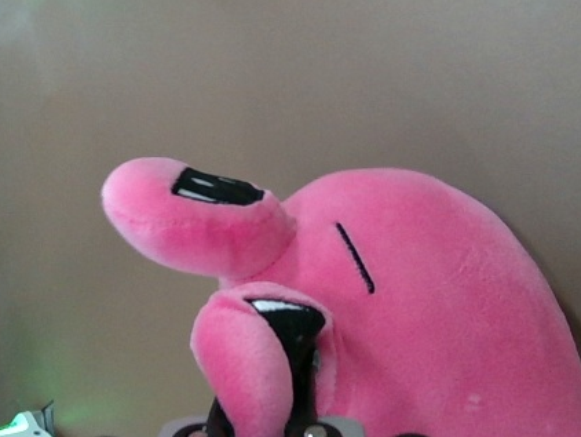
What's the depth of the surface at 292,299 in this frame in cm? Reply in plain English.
Looks like 14.3 centimetres.

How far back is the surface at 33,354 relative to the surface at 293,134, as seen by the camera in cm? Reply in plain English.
Close to 23.2 centimetres.

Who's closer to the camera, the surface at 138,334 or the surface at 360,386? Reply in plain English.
That's the surface at 360,386.

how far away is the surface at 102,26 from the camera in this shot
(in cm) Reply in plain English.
Approximately 61.5 centimetres.

